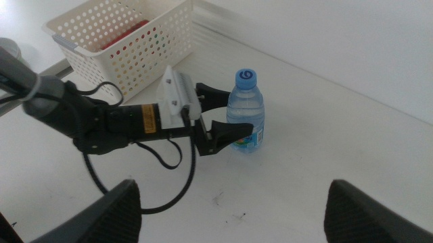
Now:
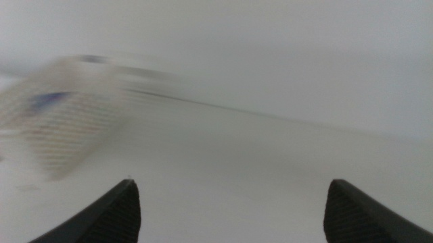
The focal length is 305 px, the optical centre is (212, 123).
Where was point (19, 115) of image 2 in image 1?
[89, 32]
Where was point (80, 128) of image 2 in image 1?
[146, 57]
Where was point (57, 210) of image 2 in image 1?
hidden
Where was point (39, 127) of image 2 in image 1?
[113, 52]
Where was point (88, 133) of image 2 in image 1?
[152, 63]
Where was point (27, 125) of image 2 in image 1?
[104, 50]
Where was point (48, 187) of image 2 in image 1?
hidden
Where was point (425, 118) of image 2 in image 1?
out of view
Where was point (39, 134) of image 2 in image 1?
[112, 59]
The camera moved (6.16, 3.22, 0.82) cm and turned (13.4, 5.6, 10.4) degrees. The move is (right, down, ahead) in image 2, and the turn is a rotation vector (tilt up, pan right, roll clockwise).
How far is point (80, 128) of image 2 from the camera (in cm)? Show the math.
Same point in image 1: (146, 57)
Lens distortion: small
With the camera's turn undone = (146, 57) rotated by (-13.4, -5.6, -10.4) degrees = (111, 144)
Disparity in x = 111 − 80 = 31 px
Pixels from centre = 111 − 212 = -101 px
Depth = (focal length × move right − pixels from centre × move ahead) ÷ disparity = (305 × 6.16 − (-101) × 0.82) ÷ 31 = (1878.8 − (-82.82)) ÷ 31 = 1961.62 ÷ 31 = 63.3 cm
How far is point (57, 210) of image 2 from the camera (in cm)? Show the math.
Same point in image 1: hidden, so can't triangulate
Estimated depth ≈ 53.6 cm
